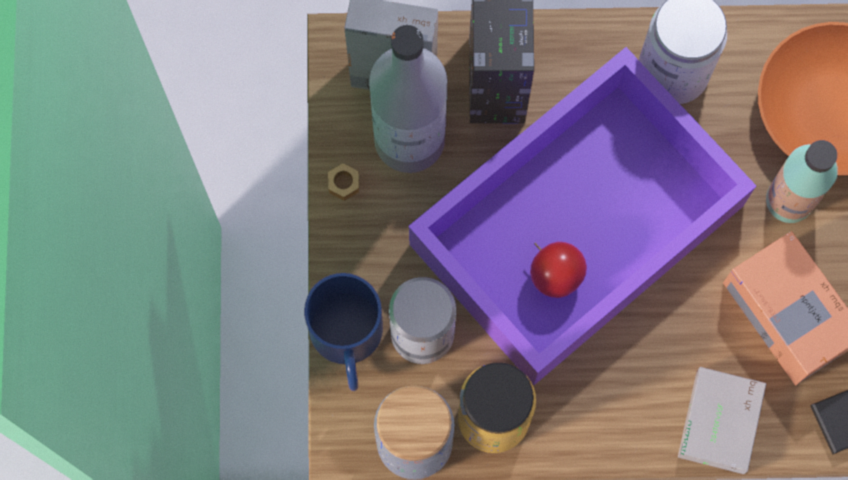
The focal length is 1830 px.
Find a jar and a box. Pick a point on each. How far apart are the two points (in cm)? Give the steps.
Jar: at (496, 407), depth ≈ 177.0 cm
Box: at (722, 420), depth ≈ 187.3 cm
Gap across the image ≈ 23.7 cm
Depth gap = 187.3 - 177.0 = 10.3 cm
Straight-line distance = sqrt(gap across the image^2 + depth gap^2) = sqrt(23.7^2 + 10.3^2) = 25.8 cm
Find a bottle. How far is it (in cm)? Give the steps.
Position in the image: (408, 103)
Edges: (371, 99), (445, 99)
Size in pixels = 445 - 371 = 74 px
Real size ≈ 7.2 cm
Depth = focal length * real size / size in pixels = 1830 * 7.2 / 74 = 178.1 cm
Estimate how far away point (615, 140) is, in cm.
197.2
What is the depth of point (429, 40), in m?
1.816
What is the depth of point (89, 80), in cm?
175.2
